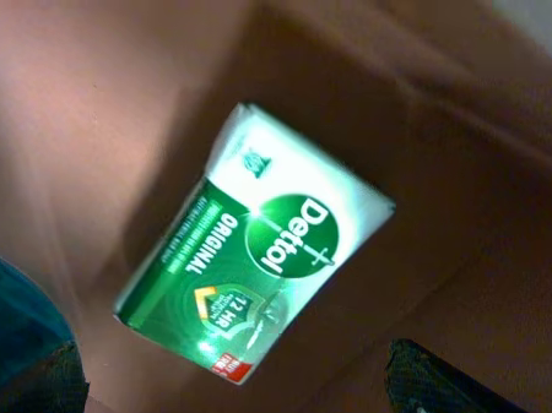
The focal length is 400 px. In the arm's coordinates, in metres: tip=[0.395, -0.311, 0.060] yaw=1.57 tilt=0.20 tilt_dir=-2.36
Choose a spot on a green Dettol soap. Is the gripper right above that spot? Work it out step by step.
Green Dettol soap: at (281, 215)
Where the gripper would land: (252, 294)
Gap right in the picture ≈ 0.008 m
Gap up in the picture ≈ 0.027 m
Picture right, in the arm's axes = (cos(yaw), sin(yaw)) = (cos(1.57), sin(1.57)) = (0.001, 1.000)
Picture up, in the arm's axes = (-sin(yaw), cos(yaw)) = (-1.000, 0.001)
Move = gap right × picture right + gap up × picture up = 0.008 × (0.001, 1.000) + 0.027 × (-1.000, 0.001) = (-0.027, 0.008) m
Goal = tip + move = (0.395, -0.311) + (-0.027, 0.008) = (0.368, -0.303) m
Distance to move = √((-0.027)² + 0.008²) = 0.028 m
Lined up (within 0.02 m)? 0.028 ≥ 0.02, so no
